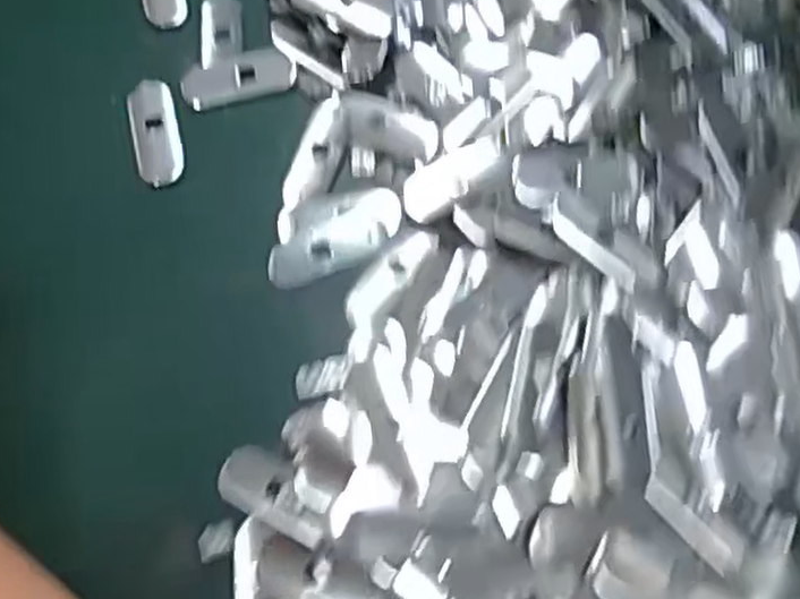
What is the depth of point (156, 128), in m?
0.38
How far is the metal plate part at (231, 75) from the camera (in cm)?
39.8
